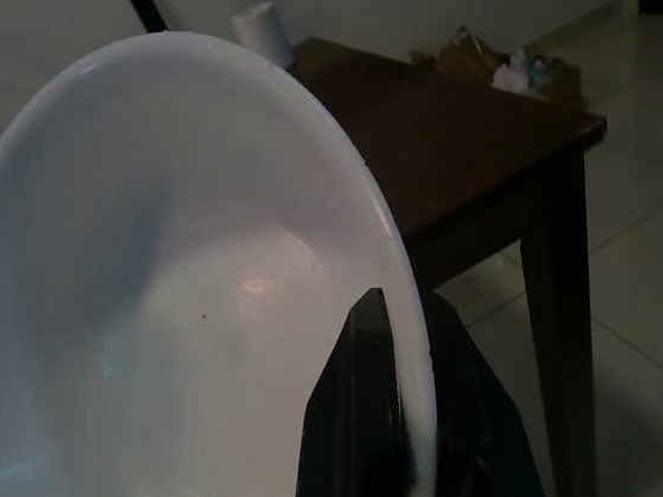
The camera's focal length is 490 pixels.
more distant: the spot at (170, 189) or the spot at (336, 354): The spot at (170, 189).
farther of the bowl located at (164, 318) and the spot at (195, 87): The bowl located at (164, 318).
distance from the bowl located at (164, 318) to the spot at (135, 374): 1.8 cm.
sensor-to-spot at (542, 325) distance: 49.0 cm.
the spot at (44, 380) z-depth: 14.2 cm.
